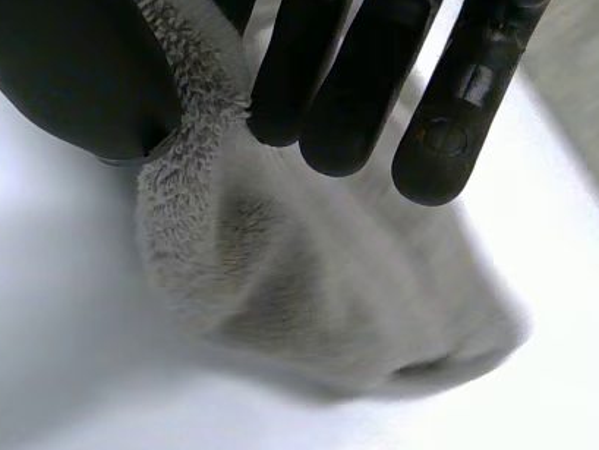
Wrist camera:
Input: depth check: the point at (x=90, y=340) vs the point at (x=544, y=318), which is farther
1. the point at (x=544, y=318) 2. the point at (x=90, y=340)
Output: 1
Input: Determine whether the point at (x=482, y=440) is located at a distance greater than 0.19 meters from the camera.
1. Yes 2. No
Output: 1
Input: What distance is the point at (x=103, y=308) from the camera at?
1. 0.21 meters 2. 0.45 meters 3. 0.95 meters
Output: 1
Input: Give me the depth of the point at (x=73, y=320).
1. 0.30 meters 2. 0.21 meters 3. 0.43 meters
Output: 2
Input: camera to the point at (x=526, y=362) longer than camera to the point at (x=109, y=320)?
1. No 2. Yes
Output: 2
